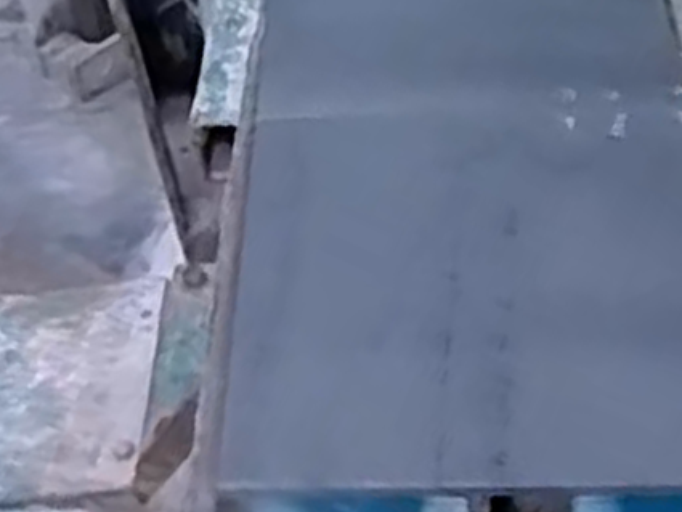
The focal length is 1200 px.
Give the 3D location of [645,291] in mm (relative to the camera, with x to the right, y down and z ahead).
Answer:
(180, 21, 720)

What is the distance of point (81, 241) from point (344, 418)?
48.62 inches

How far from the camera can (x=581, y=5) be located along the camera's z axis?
3.037 ft

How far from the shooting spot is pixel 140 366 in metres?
1.18

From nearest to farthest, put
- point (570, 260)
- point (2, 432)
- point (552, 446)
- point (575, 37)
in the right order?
1. point (552, 446)
2. point (570, 260)
3. point (575, 37)
4. point (2, 432)

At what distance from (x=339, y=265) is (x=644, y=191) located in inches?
7.92

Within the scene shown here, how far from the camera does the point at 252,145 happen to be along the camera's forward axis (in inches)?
33.07

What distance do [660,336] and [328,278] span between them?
0.20 meters

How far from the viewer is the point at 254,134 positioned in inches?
33.50

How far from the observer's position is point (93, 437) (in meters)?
1.14

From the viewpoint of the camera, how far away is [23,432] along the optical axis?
1.16 meters

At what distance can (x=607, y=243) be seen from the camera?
0.75m

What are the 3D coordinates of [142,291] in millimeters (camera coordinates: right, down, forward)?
(-209, 37, 1254)

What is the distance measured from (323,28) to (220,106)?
0.360 feet

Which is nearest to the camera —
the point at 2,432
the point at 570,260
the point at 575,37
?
the point at 570,260

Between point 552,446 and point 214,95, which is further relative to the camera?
point 214,95

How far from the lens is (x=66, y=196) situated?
190.6 centimetres

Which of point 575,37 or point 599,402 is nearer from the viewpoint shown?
point 599,402

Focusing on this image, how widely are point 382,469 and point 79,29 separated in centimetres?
153.3

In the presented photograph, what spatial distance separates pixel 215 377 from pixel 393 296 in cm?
12.2

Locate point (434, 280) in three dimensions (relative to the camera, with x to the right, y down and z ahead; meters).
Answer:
(0.058, 0.015, 0.751)

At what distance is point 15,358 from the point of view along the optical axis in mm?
1217

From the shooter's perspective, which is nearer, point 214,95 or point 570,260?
point 570,260
